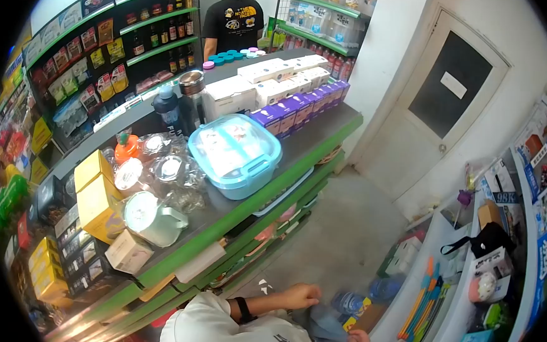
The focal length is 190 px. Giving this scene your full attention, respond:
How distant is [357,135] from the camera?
1587 millimetres

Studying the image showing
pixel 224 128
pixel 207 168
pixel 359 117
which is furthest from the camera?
pixel 359 117

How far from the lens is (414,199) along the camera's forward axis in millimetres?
1406

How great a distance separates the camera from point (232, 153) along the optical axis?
0.38m

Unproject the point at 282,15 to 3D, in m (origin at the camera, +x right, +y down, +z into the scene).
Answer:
(0.058, -1.261, 1.195)

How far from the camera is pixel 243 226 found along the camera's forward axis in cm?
58.9

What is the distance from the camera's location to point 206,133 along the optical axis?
0.42 m

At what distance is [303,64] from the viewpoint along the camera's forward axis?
59.7 centimetres

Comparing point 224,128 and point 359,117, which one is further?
point 359,117

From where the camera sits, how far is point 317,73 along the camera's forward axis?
1.911 ft

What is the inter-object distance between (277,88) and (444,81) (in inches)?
50.42

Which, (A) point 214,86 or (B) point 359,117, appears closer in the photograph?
(A) point 214,86

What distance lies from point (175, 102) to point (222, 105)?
0.12 m

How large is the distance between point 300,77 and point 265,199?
38.9 cm

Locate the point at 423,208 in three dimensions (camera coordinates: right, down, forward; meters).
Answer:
(1.362, 0.354, 1.340)

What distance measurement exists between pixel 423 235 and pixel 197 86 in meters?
1.70

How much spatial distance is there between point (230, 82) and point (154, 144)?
255 millimetres

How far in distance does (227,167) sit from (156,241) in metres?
0.21

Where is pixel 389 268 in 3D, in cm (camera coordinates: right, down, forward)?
(90.5, 78.3, 118.4)

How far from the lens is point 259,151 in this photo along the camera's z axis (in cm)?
38.5

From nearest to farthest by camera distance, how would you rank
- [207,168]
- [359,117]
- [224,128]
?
[207,168] < [224,128] < [359,117]

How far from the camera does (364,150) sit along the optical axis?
5.454ft
